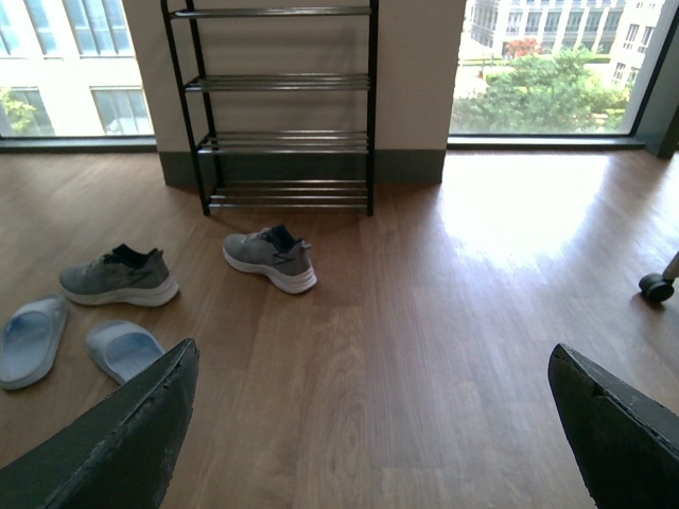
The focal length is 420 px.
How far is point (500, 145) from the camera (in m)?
1.674
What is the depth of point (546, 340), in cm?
80.5
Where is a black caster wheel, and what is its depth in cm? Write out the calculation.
Position in the image: (656, 288)
Edge pixels: (656, 274), (656, 301)
Apparent span = 301 - 274 = 27 px
Physical span ≈ 5.9 cm
Depth = focal length × physical span / apparent span = 420 × 5.9 / 27 = 91.8 cm
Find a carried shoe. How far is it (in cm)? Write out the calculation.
Position in the image: (272, 253)
Edge pixels: (264, 274), (285, 228)
Apparent span = √((285 - 264)² + (274 - 228)²) = 51 px
Physical span ≈ 11.5 cm
Depth = focal length × physical span / apparent span = 420 × 11.5 / 51 = 94.7 cm
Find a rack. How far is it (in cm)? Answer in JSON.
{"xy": [329, 193], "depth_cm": 136.0}
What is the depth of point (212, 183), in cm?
139.4
